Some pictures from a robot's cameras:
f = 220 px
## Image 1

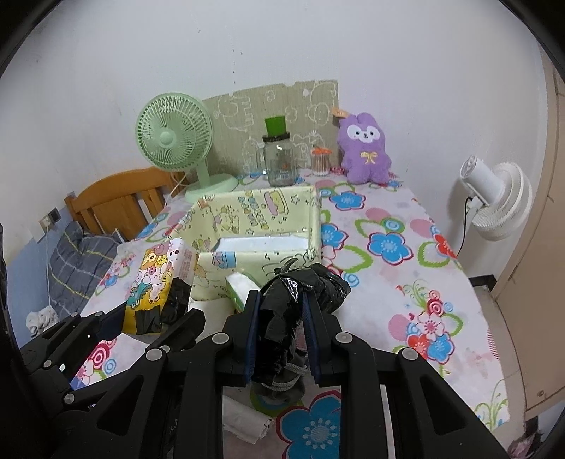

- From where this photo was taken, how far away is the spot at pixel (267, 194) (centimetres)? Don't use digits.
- Thirty-four centimetres.
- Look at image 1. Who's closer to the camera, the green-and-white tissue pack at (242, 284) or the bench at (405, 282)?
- The green-and-white tissue pack.
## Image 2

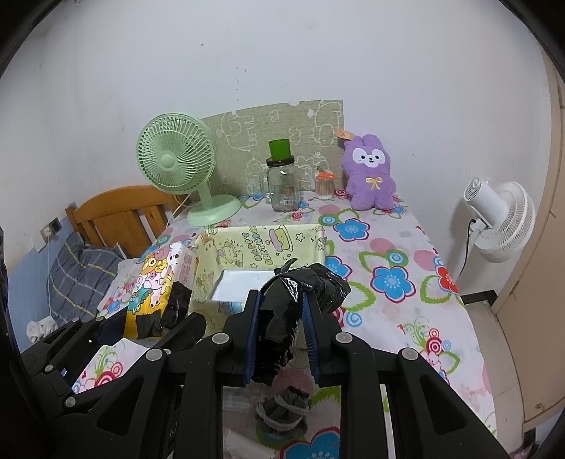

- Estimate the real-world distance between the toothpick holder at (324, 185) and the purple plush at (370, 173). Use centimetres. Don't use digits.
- Fourteen centimetres.
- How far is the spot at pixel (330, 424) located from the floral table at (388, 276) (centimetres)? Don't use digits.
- Twenty-six centimetres.
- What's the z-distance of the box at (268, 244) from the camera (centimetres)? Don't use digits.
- Thirty-five centimetres.
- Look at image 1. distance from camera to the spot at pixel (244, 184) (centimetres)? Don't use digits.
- Sixty-four centimetres.
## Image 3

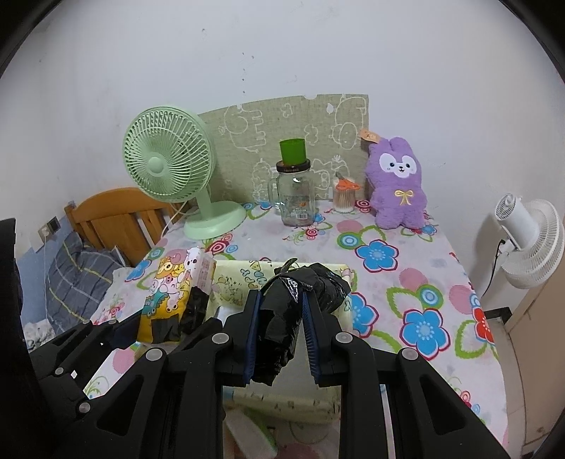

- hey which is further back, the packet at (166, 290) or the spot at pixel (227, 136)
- The spot at pixel (227, 136).
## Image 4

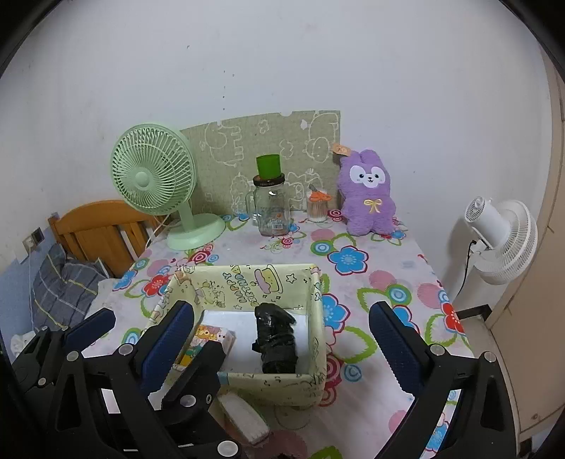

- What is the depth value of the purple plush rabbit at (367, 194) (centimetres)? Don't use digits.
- Forty-seven centimetres.
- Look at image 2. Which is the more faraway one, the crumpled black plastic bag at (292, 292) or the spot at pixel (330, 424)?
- The spot at pixel (330, 424).
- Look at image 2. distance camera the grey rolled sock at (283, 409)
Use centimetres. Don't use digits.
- Seventeen centimetres.
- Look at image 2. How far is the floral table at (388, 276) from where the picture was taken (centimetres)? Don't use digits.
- Thirty-four centimetres.
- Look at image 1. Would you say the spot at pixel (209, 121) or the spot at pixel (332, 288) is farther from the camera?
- The spot at pixel (209, 121).
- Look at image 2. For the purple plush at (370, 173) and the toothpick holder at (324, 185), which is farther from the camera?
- The toothpick holder.
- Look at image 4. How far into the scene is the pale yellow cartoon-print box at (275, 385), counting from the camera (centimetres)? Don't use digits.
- Fifteen centimetres.
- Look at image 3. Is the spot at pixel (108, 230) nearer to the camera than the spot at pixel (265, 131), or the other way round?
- The spot at pixel (265, 131).
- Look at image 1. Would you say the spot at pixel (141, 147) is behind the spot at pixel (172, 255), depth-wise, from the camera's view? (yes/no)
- Yes.
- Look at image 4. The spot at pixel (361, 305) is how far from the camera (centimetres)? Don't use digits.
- Thirty-three centimetres.
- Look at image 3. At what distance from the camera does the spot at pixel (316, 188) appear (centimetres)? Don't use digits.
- Fifty-eight centimetres.
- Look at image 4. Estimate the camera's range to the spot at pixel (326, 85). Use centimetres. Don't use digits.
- Forty-four centimetres.
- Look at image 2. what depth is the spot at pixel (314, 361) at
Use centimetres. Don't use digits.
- Seven centimetres.
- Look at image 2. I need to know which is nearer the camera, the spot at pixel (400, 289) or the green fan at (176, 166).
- The spot at pixel (400, 289).
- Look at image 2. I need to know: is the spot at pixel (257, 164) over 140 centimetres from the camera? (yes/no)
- No.
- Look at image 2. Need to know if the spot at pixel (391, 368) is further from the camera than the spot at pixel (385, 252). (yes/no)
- No.
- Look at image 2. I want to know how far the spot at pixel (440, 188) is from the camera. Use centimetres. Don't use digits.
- Sixty centimetres.
